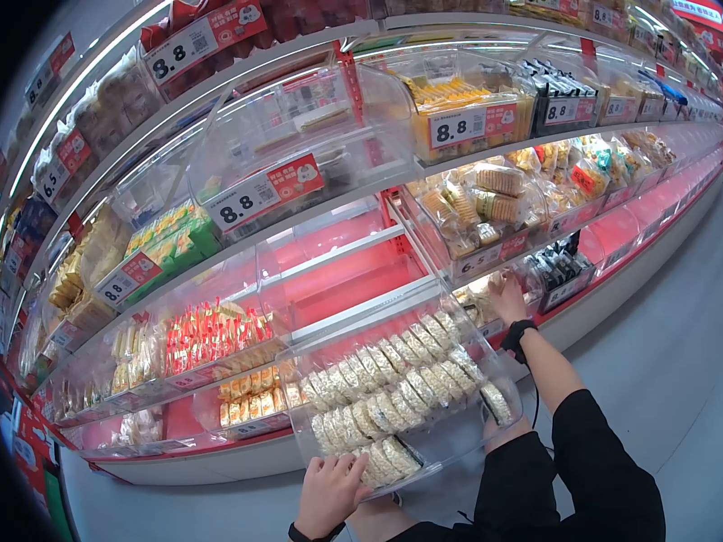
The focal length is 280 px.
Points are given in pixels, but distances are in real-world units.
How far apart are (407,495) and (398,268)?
79.2 cm

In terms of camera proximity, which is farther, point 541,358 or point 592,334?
point 592,334

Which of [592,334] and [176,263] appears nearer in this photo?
[176,263]

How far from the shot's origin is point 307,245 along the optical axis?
126.0 centimetres

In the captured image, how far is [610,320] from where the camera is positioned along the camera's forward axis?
2.317 ft

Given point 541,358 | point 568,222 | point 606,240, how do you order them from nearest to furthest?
point 541,358
point 568,222
point 606,240

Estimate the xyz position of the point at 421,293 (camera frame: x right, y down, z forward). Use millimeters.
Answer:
(121, 46, 548)

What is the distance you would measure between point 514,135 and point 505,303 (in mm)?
322

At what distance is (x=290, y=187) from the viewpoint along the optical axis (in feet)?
1.221

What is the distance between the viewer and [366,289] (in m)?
0.947

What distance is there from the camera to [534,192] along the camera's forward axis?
1.666 ft

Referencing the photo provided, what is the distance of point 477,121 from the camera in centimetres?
35.5

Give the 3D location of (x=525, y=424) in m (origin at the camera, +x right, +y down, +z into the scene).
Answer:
(0.311, 0.304, 0.410)

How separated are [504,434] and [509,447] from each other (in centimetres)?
3.5

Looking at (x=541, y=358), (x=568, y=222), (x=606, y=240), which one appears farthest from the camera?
(x=606, y=240)

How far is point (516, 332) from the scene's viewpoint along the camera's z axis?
1.428 ft

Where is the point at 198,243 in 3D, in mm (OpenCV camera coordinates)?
(-263, -45, 388)

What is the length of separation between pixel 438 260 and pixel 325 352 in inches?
12.36

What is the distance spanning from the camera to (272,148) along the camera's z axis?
0.709 m

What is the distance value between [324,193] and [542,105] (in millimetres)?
415

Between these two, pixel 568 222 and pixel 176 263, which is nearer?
pixel 176 263

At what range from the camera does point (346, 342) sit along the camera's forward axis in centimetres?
52.6

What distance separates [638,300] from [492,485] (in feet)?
3.122
